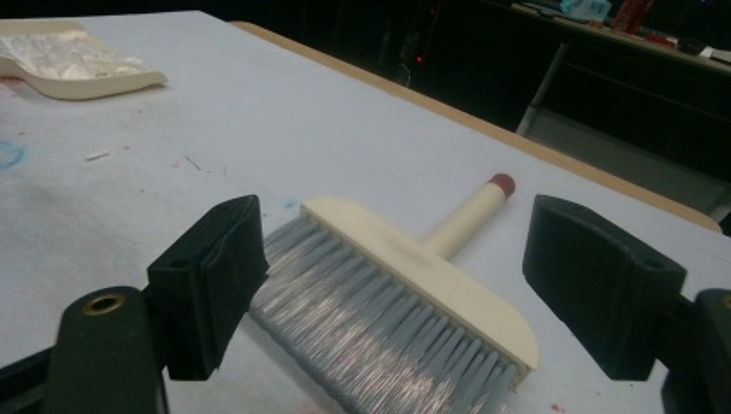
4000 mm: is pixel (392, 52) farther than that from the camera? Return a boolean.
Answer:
false
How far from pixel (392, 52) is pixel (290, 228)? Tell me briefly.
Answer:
Straight-line distance, pixel (290, 228) to pixel (392, 52): 1858 mm.
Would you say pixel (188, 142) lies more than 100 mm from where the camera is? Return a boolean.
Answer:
true
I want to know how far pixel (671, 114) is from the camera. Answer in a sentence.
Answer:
Pixel (671, 114) lies at roughly 1358 mm from the camera.
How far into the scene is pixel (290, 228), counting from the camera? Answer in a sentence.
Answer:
Seen from the camera, pixel (290, 228) lies at a depth of 232 mm.
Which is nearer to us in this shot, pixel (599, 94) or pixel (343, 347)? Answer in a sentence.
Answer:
Of pixel (343, 347) and pixel (599, 94), the one nearer the lens is pixel (343, 347).
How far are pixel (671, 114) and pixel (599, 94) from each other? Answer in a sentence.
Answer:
The direct distance between pixel (671, 114) and pixel (599, 94) works out to 251 mm.
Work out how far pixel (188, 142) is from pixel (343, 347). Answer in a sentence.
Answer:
Taking depth into account, pixel (188, 142) and pixel (343, 347) are 227 mm apart.
